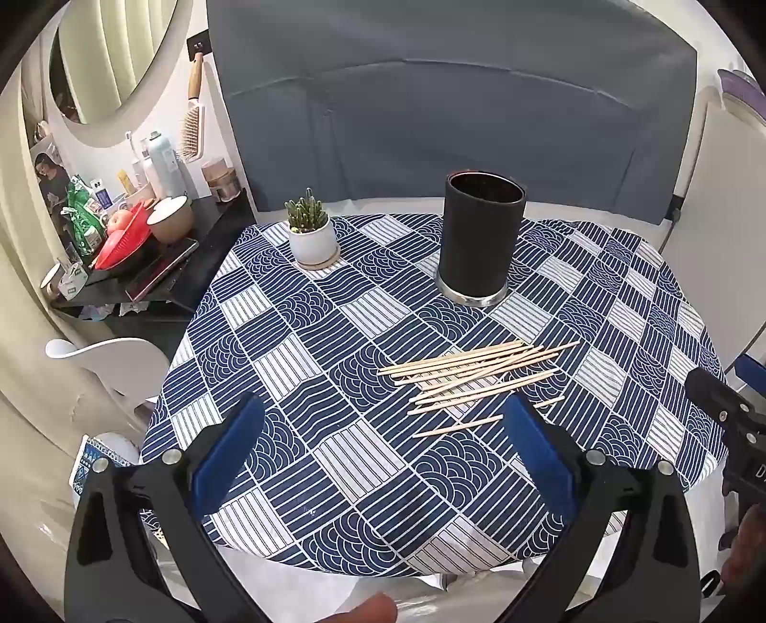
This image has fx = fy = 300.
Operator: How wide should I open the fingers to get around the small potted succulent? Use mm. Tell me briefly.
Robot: About 70 mm across.
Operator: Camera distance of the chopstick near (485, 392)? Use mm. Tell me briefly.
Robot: Depth: 319 mm.
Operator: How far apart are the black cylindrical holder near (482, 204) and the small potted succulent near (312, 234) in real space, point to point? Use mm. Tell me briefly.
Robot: That's roughly 256 mm.
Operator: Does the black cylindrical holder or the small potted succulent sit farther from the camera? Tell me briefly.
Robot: The farther one is the small potted succulent.
